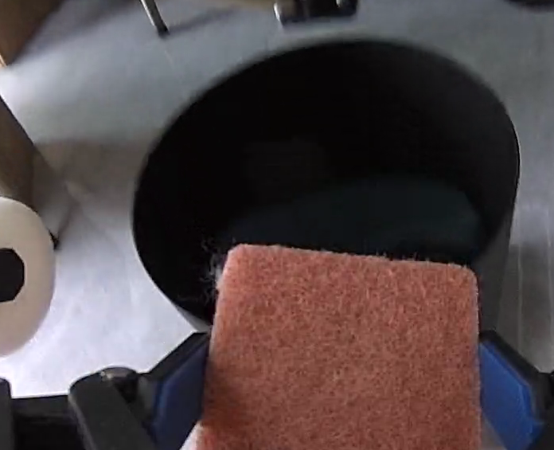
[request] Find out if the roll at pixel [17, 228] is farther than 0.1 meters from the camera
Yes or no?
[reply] Yes.
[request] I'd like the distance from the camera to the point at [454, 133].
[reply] 0.374 meters.
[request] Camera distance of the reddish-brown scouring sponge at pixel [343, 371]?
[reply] 0.128 meters.
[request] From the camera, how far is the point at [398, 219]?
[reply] 0.486 meters.
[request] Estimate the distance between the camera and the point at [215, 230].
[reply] 0.415 meters.
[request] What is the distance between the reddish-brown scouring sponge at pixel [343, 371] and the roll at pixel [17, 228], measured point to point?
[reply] 0.139 meters.
